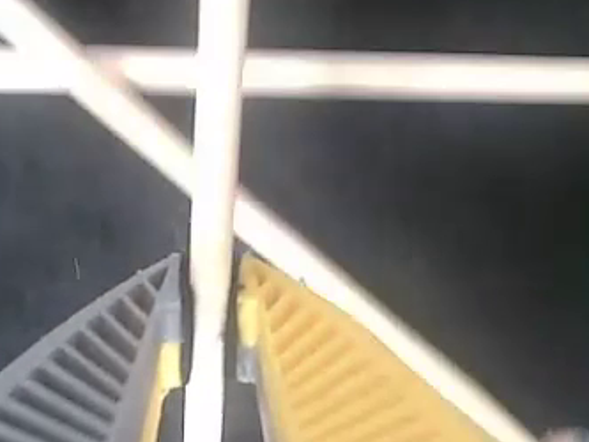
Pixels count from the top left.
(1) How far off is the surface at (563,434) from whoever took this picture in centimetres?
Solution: The distance from the camera to the surface at (563,434) is 17.2 centimetres.
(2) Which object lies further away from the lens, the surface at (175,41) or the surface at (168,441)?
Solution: Between the surface at (175,41) and the surface at (168,441), the one lying at greater depth is the surface at (168,441).
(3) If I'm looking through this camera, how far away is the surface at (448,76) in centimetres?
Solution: The range from the camera to the surface at (448,76) is 14.1 centimetres.
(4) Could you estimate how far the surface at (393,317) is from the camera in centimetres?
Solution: In camera coordinates, the surface at (393,317) has a depth of 16.1 centimetres.
